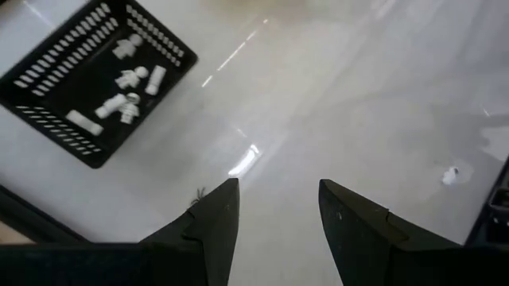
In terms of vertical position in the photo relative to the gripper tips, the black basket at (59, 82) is further up.
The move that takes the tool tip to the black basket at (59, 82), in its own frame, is 22.4 cm left, 2.6 cm up and 18.5 cm forward.
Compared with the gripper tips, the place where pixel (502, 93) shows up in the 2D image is higher.
